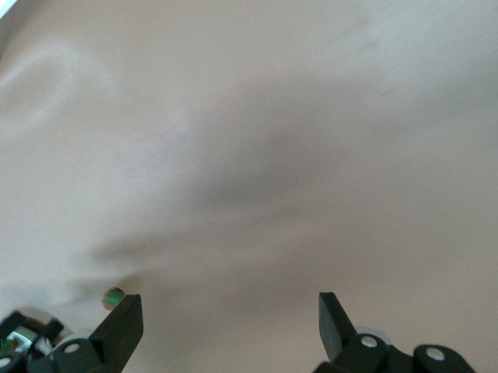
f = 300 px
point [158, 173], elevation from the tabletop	0.00 meters.
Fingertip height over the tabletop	0.20 meters.
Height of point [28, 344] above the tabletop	0.04 meters.
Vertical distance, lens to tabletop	0.32 meters.
